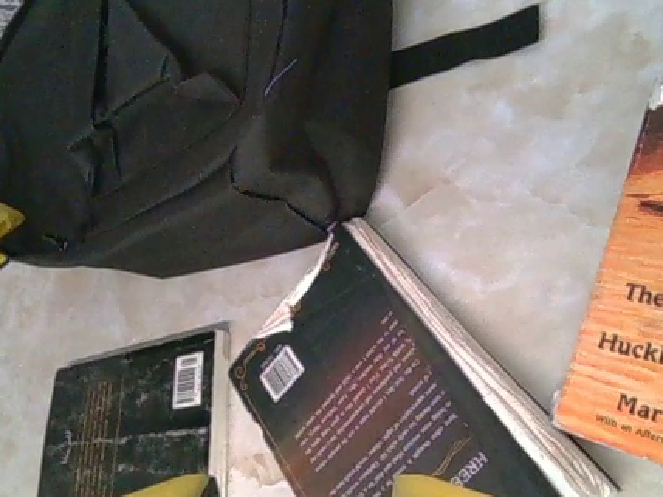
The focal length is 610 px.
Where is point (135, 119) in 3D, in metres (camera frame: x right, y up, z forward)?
(-0.137, 0.090, 0.422)

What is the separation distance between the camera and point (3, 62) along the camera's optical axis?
1.886ft

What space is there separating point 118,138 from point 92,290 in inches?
7.62

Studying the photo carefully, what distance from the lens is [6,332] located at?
648mm

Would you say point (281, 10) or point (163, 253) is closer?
point (281, 10)

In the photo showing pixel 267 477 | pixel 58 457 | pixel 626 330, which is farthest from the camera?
pixel 58 457

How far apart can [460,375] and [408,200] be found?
0.405 ft

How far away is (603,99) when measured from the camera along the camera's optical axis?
1.098 feet

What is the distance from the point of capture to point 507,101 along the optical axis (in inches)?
14.54

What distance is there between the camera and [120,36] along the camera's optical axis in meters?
0.435

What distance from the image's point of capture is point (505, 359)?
1.053 ft

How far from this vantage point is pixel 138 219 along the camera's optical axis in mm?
392

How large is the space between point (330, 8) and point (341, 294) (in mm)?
173

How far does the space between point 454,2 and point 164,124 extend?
0.209 meters

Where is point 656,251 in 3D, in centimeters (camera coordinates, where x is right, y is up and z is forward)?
(14.4, -0.2, 27.7)

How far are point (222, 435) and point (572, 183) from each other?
27.0cm

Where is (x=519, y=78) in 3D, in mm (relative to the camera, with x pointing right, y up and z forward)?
(111, 100, 369)

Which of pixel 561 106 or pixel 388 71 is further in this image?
pixel 388 71

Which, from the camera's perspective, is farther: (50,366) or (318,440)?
(50,366)

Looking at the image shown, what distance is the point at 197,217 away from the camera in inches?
14.58

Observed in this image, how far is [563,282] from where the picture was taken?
1.037ft

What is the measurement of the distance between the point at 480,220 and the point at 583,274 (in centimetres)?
6.6

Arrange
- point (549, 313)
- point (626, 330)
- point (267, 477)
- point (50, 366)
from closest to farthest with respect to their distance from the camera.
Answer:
point (626, 330) → point (549, 313) → point (267, 477) → point (50, 366)
